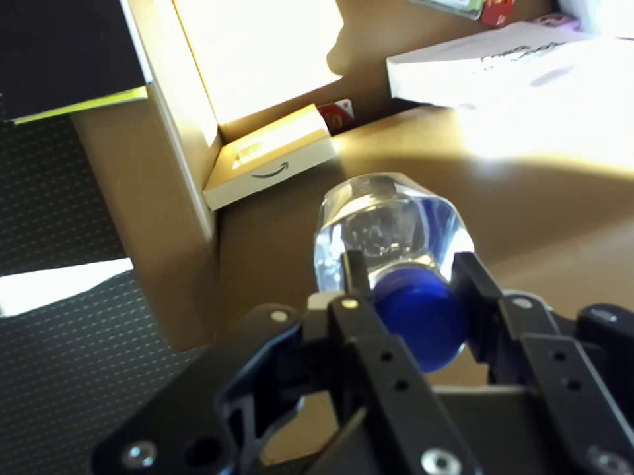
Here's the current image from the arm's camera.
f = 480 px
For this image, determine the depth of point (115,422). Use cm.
132.7 cm
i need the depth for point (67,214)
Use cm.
118.9 cm
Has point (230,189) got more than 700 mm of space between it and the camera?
nope
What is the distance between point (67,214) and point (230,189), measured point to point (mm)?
806 mm
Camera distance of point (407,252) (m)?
0.185 m
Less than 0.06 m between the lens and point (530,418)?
nope
